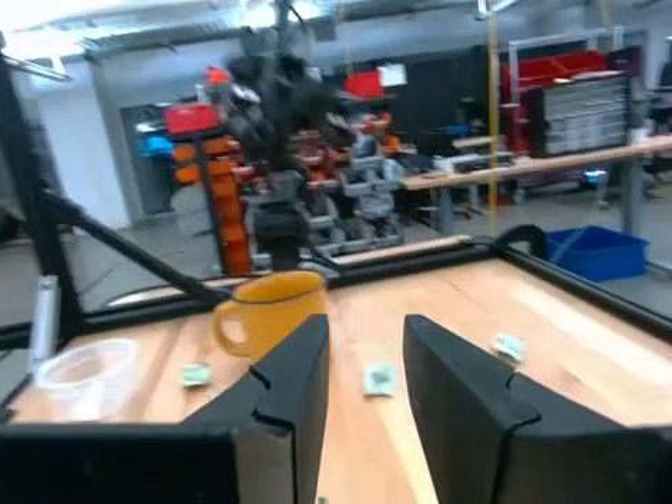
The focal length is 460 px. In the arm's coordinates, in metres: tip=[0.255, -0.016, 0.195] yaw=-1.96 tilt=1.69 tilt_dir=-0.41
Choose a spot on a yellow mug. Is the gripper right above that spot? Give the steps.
Yellow mug: at (272, 303)
Where the gripper would land: below the picture
Error right in the picture ≈ -0.079 m
Error up in the picture ≈ 0.348 m
Picture right, in the arm's axes = (cos(yaw), sin(yaw)) = (cos(-1.96), sin(-1.96)) = (-0.379, -0.925)
Picture up, in the arm's axes = (-sin(yaw), cos(yaw)) = (0.925, -0.379)
Move = error right × picture right + error up × picture up = -0.079 × (-0.379, -0.925) + 0.348 × (0.925, -0.379) = (0.352, -0.059) m
New position = tip + move = (0.255, -0.016) + (0.352, -0.059) = (0.607, -0.075) m
Distance to move = √(0.352² + (-0.059)²) = 0.357 m
Lined up (within 0.02 m)? 0.357 ≥ 0.02, so no
